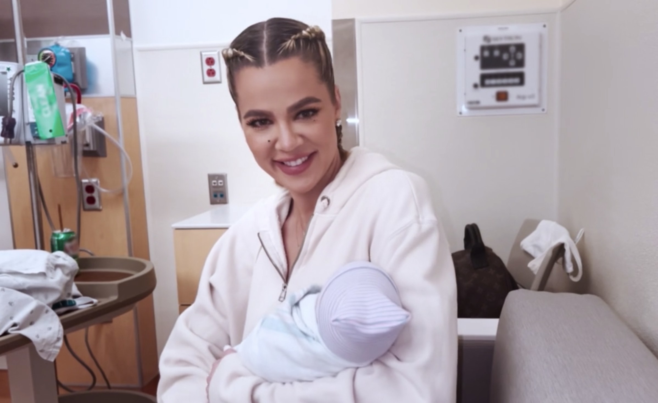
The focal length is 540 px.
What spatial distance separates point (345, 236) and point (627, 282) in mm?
651

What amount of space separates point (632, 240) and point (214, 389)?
87 cm

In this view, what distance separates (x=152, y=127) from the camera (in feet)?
8.24

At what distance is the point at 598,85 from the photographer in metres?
1.34

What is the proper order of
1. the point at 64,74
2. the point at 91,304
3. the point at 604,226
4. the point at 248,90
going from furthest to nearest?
the point at 64,74 → the point at 91,304 → the point at 604,226 → the point at 248,90

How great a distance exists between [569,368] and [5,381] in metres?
2.73

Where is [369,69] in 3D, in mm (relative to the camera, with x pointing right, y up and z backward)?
(139, 456, -1869)

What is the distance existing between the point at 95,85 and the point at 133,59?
207mm

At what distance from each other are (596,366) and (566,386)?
0.07 metres

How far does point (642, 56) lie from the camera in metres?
1.05

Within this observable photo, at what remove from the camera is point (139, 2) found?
245 cm

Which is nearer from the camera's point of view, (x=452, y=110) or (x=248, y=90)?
(x=248, y=90)

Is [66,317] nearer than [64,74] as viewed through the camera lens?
Yes

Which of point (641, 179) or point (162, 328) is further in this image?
point (162, 328)

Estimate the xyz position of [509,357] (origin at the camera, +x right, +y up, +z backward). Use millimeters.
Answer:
(312, -271, -939)

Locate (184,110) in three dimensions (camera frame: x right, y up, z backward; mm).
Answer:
(-658, 413, -2471)

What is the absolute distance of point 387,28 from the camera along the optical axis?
72.4 inches

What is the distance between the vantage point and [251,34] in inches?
37.0

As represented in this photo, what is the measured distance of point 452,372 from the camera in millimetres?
775

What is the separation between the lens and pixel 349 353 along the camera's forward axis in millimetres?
737

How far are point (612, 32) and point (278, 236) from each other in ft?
2.88

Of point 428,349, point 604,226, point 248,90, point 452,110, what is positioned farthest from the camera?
point 452,110

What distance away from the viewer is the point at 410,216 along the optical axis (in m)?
0.84
